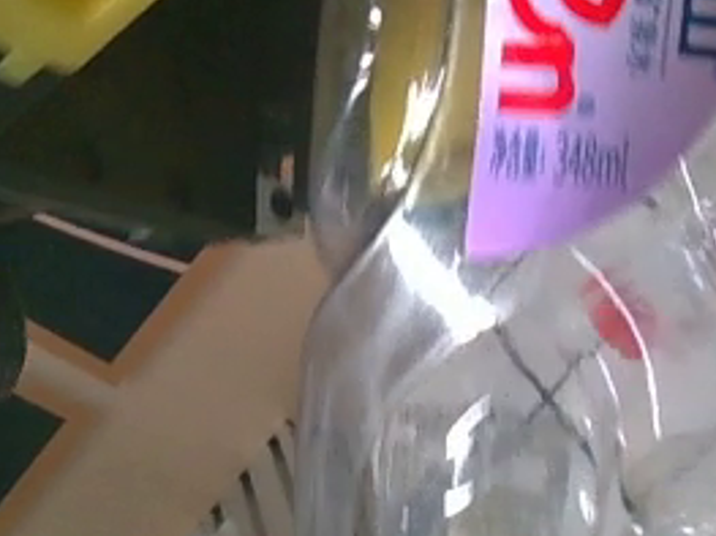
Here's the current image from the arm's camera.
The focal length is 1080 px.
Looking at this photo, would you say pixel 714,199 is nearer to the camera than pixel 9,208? Yep
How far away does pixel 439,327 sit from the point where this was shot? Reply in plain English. Looks like 10.9 centimeters.
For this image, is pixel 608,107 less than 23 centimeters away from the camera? Yep
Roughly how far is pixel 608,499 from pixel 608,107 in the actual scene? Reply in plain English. I'd say 4.0 centimeters.
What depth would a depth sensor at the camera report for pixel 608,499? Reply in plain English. I'd estimate 10.7 centimeters.
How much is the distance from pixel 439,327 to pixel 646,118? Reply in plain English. ~2.9 centimeters
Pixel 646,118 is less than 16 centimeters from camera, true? Yep
